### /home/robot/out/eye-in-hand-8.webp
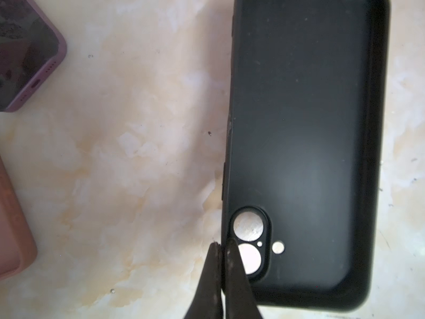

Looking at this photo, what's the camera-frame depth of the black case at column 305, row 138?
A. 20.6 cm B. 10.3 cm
B
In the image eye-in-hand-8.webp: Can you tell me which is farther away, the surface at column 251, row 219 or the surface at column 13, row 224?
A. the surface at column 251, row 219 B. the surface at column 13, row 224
B
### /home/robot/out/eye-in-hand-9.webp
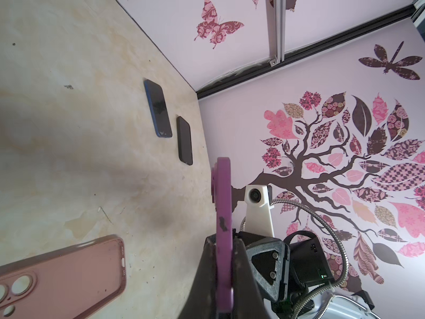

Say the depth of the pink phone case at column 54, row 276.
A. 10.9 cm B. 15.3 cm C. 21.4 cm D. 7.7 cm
C
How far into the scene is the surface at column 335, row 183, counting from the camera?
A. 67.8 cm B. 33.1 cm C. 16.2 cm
A
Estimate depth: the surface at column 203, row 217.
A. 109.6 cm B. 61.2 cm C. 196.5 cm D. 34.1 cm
B
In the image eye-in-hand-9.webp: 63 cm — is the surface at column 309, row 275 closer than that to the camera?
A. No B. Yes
B
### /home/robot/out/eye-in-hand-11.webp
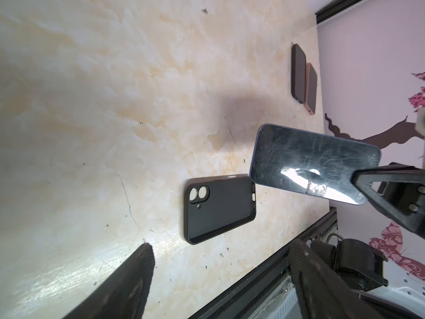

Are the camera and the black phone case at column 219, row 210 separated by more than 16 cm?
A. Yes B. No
A
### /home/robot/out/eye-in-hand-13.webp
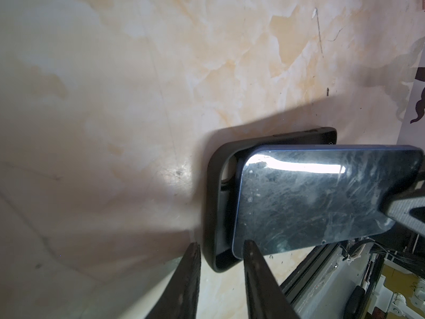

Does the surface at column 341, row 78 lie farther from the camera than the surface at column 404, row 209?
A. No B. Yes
B
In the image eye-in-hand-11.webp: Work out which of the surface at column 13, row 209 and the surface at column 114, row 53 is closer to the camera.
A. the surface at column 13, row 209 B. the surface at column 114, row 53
A
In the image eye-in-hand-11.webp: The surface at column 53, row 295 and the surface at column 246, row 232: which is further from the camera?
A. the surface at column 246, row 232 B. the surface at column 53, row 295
A
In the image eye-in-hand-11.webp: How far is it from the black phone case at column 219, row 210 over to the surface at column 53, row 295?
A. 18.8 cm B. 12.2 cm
A
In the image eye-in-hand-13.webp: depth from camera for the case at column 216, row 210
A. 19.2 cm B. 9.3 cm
B
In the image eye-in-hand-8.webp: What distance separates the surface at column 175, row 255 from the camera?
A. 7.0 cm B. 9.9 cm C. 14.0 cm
C
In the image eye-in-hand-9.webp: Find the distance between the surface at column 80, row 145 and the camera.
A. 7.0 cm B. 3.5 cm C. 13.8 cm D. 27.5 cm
D
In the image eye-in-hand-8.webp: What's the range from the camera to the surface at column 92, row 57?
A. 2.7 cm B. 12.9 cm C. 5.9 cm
B
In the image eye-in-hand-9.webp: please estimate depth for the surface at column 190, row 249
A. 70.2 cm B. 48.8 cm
B
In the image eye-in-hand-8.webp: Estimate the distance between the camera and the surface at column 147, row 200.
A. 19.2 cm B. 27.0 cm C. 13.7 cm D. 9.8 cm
C
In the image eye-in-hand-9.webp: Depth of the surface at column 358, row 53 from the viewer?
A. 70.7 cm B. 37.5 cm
A
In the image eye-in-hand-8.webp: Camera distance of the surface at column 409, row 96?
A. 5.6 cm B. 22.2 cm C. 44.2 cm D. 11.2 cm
D
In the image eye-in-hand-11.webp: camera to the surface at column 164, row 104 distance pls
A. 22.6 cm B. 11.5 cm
A
